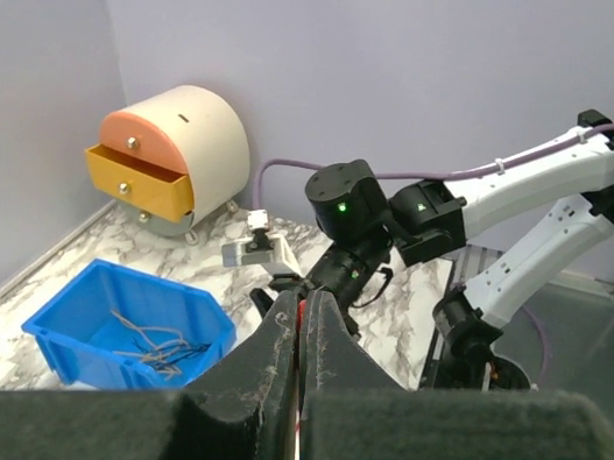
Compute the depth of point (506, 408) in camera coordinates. 0.03 m
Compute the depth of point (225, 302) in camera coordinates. 0.88 m
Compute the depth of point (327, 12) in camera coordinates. 0.83 m
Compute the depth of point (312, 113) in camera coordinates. 0.95 m
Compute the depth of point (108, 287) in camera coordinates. 0.80 m
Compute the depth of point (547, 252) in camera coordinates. 0.59 m
